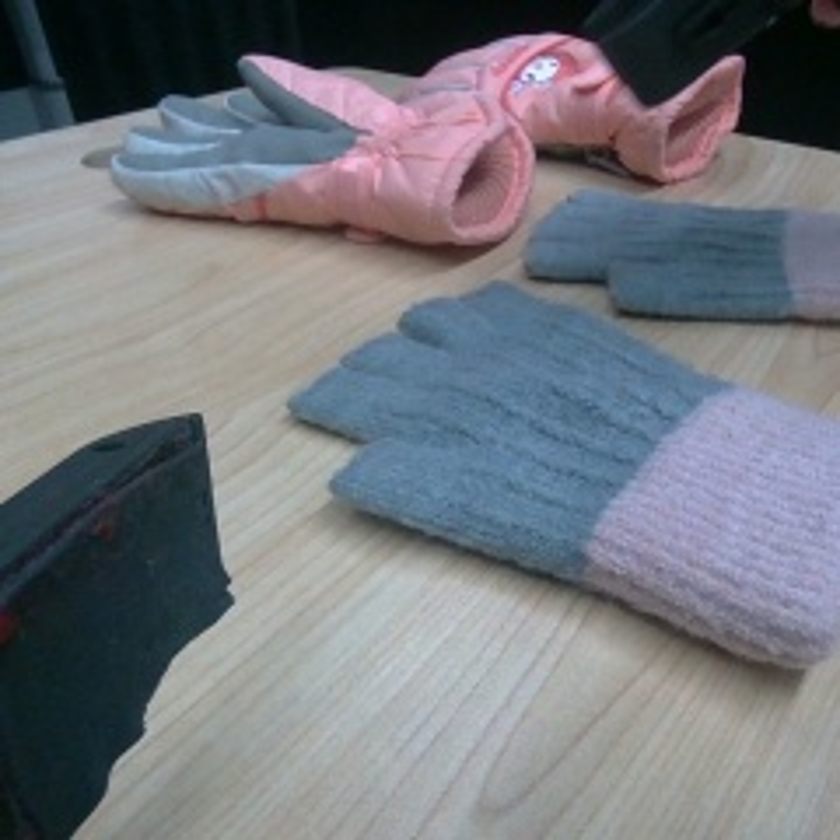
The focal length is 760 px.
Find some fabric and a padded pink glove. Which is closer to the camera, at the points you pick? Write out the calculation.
Fabric: pixel (582, 460), depth ≈ 18.9 cm
Padded pink glove: pixel (547, 75), depth ≈ 42.0 cm
Compare the depths: 18.9 < 42.0
Closer: fabric
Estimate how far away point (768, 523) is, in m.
0.160
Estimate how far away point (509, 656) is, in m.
0.156
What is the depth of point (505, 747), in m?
0.140
